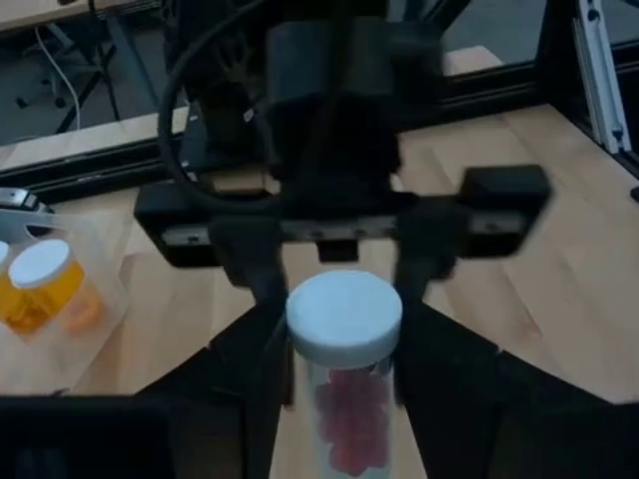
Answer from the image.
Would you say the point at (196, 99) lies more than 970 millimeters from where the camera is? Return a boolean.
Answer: false
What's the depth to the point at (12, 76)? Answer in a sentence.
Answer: The distance from the camera to the point at (12, 76) is 3375 millimeters.
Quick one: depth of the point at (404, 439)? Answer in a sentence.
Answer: The camera is separated from the point at (404, 439) by 250 millimeters.
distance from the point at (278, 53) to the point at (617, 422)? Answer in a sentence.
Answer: The point at (278, 53) and the point at (617, 422) are 152 millimeters apart.
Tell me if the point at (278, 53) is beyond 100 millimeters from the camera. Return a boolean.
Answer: true
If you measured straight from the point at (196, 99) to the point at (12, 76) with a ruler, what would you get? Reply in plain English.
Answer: Straight-line distance, the point at (196, 99) to the point at (12, 76): 3922 millimeters.
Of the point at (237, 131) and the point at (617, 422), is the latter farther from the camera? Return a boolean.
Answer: false
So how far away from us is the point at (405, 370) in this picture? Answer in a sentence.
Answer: Relative to the camera, the point at (405, 370) sits at a depth of 95 millimeters.
